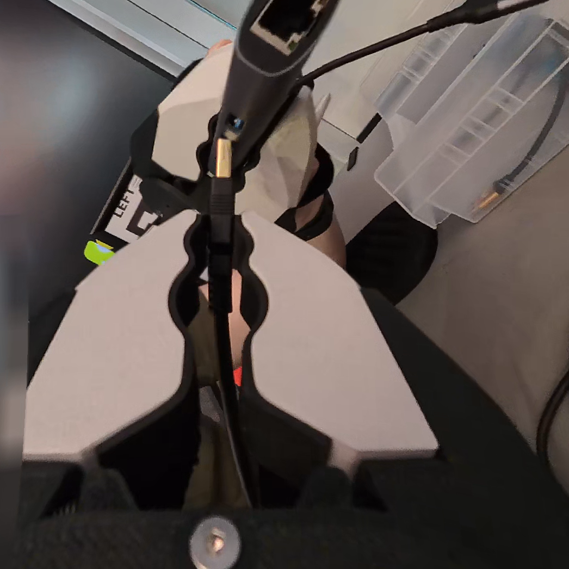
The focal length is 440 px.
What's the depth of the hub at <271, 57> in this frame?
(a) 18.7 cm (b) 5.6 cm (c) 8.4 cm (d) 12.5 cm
(c) 8.4 cm

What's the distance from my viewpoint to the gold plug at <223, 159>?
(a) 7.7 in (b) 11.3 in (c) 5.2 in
(c) 5.2 in

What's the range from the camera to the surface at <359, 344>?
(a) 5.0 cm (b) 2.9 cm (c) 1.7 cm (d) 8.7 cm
(d) 8.7 cm

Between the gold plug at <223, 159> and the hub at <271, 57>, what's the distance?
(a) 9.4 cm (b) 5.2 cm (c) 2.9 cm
(b) 5.2 cm

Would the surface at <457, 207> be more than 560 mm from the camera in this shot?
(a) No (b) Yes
(a) No

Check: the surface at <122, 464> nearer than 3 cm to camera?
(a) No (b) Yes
(a) No

